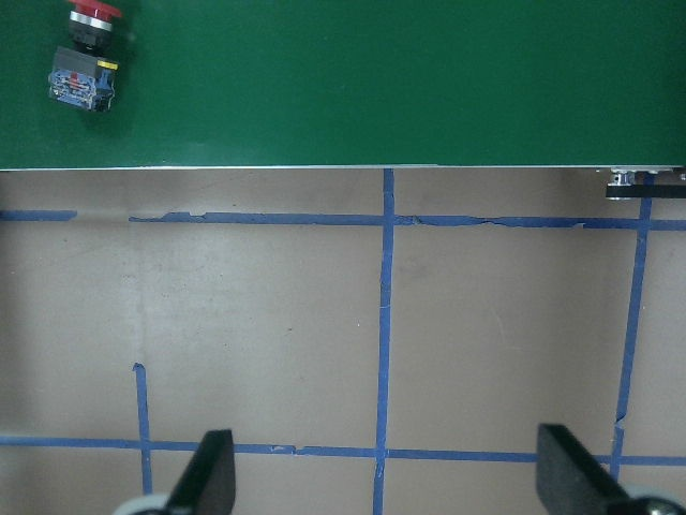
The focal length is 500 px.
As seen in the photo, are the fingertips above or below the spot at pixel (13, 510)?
Above
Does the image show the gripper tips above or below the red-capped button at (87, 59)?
Below
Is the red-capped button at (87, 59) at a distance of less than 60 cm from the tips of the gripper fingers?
Yes
